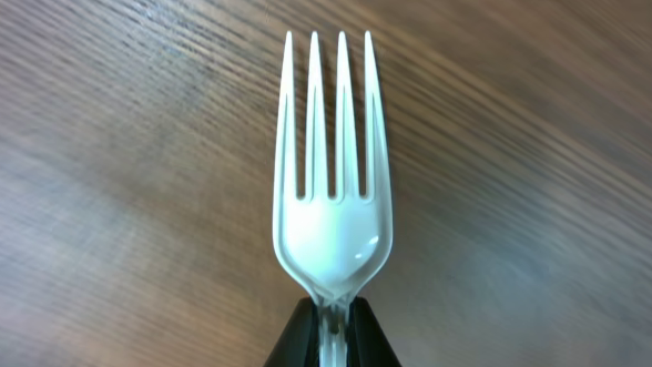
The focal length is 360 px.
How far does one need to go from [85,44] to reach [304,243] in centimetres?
7.4

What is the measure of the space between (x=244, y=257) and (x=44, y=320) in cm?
6.2

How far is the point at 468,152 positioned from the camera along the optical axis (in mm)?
102

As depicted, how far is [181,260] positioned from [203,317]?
0.066ft

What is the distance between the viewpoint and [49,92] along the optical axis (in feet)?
0.299

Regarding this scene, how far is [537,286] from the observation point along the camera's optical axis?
116 mm

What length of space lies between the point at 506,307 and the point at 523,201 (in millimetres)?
37

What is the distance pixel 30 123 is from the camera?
0.093 m

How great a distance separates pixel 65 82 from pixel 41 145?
1.8 centimetres

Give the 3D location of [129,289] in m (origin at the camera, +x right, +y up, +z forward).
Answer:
(-0.058, -0.031, 0.106)

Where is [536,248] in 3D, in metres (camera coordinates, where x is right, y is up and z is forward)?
(0.067, -0.021, 0.112)

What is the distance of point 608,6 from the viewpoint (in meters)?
0.094

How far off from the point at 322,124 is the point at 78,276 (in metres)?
0.082

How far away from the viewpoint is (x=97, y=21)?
88 millimetres

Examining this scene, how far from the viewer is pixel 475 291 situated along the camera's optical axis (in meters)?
0.114

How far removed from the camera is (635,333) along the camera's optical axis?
0.124 meters

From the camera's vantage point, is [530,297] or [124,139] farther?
[530,297]

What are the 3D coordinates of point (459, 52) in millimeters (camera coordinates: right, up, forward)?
(36, 35, 95)

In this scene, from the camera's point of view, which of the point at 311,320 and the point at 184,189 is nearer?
the point at 311,320

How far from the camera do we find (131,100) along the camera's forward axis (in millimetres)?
93
